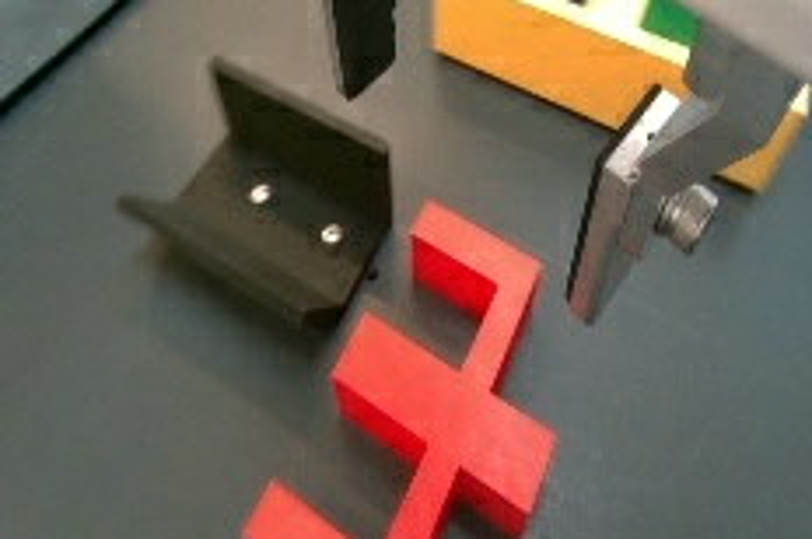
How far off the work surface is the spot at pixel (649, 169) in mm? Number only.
178

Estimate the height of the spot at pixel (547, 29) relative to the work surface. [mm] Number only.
43

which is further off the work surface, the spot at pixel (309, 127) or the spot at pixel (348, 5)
spot at pixel (348, 5)

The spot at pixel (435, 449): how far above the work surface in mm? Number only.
30

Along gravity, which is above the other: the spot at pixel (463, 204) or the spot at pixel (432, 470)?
spot at pixel (432, 470)

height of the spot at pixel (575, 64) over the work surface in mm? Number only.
31

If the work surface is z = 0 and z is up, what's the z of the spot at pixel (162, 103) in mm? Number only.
0

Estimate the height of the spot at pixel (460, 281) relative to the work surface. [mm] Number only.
16

